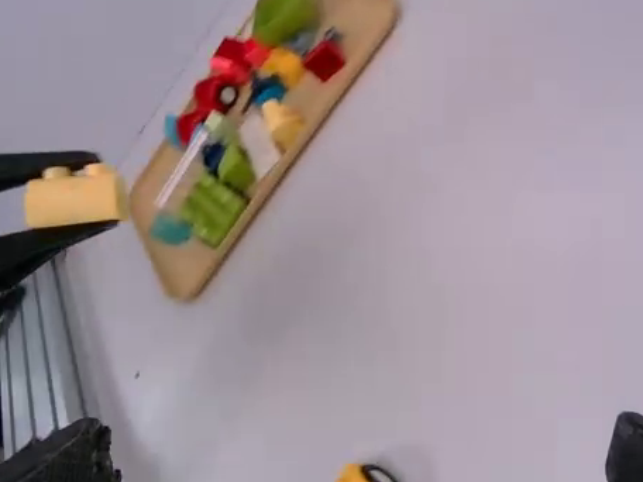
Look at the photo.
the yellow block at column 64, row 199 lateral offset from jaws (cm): left 11.1
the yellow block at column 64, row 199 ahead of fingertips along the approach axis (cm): 12.3
